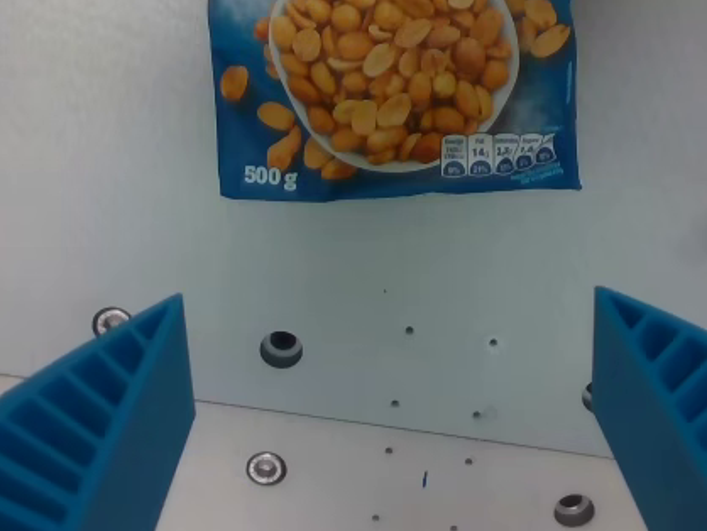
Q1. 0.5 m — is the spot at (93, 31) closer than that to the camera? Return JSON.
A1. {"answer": true}

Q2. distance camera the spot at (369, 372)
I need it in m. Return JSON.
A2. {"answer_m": 0.443}

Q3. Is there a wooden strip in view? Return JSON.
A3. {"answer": false}

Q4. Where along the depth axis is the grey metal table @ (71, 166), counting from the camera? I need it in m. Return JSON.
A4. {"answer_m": 0.407}

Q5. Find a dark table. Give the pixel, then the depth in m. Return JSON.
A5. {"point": null, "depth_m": null}

